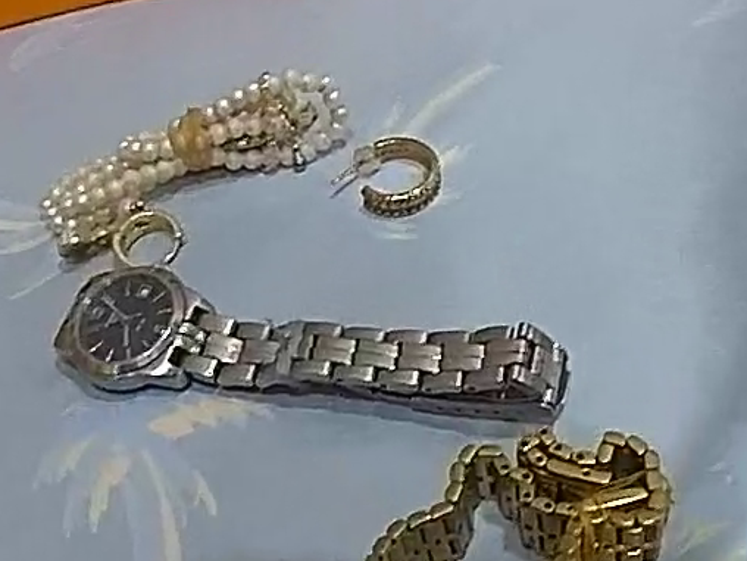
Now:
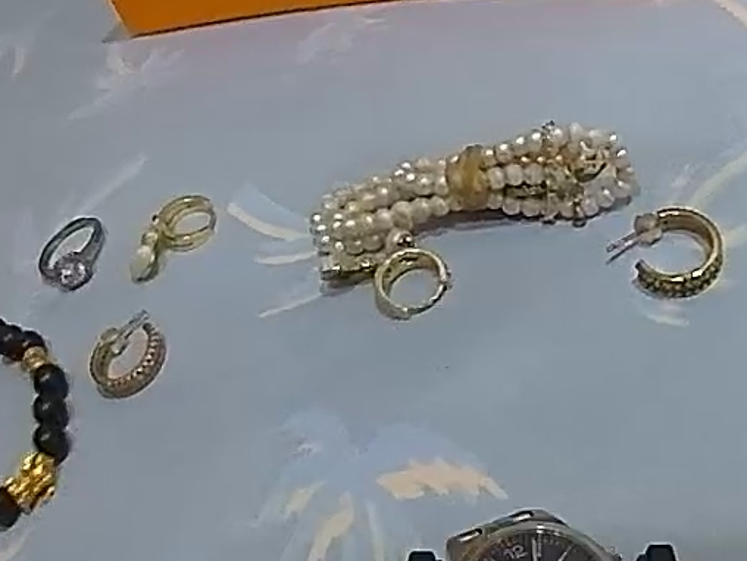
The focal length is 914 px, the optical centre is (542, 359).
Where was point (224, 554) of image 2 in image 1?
[7, 527]
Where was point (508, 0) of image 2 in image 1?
out of view
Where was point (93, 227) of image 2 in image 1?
out of view
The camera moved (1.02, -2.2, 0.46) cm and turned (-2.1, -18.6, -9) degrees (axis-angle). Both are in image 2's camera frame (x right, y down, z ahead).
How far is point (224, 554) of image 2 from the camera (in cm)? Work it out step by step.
Match in image 1: (7, 527)
Lens distortion: too large to triangulate
Estimated depth ≈ 15.0 cm
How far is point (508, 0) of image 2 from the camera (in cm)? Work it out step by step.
Match in image 1: out of view, so can't triangulate
Estimated depth ≈ 23.6 cm
